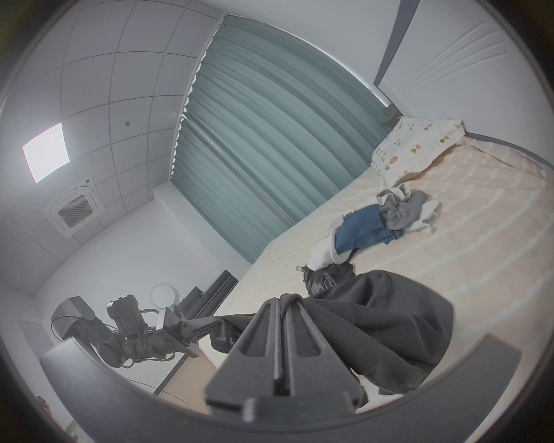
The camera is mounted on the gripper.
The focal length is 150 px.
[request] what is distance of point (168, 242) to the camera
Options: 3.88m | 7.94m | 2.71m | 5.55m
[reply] 2.71m
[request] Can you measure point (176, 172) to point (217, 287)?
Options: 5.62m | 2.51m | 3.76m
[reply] 2.51m
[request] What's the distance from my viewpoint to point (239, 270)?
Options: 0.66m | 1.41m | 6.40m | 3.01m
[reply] 3.01m
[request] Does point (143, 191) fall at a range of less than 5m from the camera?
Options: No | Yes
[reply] Yes
